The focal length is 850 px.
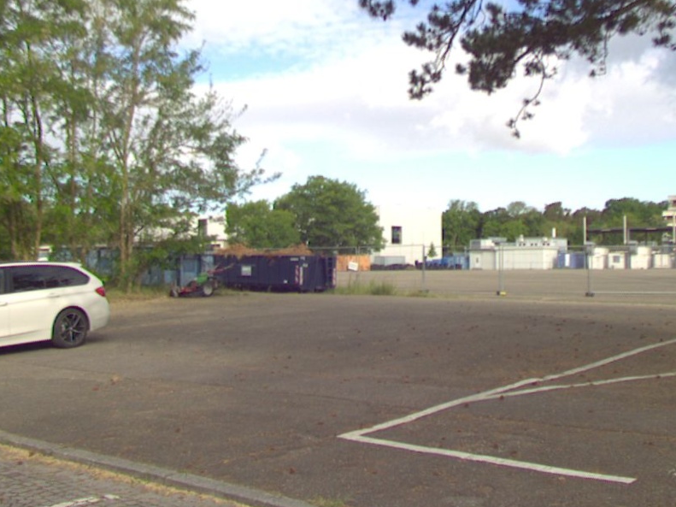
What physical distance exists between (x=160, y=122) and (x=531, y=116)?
14.8 meters

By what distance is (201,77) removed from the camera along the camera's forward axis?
95.6ft

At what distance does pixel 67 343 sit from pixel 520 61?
27.3 feet

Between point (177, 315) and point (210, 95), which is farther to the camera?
point (210, 95)

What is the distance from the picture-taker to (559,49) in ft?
38.0

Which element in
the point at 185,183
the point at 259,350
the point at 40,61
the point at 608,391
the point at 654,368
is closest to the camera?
the point at 608,391

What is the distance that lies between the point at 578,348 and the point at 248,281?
25.8 metres

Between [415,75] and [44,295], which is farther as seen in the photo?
[44,295]

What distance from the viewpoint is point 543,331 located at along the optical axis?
579 inches

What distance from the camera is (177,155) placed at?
25651mm

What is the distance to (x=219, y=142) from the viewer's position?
2607 cm

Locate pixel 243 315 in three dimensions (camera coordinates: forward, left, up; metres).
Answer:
(20.09, 2.23, -1.41)

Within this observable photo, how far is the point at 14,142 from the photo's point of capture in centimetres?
2078

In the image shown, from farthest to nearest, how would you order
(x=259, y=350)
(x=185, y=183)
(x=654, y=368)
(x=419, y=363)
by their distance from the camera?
(x=185, y=183) > (x=259, y=350) > (x=419, y=363) > (x=654, y=368)

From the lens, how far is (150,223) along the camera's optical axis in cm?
2445

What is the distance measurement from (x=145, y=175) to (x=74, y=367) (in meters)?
14.8

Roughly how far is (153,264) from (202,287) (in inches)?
84.3

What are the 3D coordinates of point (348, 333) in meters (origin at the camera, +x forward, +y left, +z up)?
(15.23, -0.18, -1.38)

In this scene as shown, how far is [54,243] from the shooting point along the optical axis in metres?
25.1

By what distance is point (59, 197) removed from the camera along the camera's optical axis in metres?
25.5

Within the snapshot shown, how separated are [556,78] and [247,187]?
1651 cm

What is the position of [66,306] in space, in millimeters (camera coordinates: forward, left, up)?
(13822, 4431, -833)

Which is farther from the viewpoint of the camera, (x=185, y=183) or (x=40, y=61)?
(x=185, y=183)
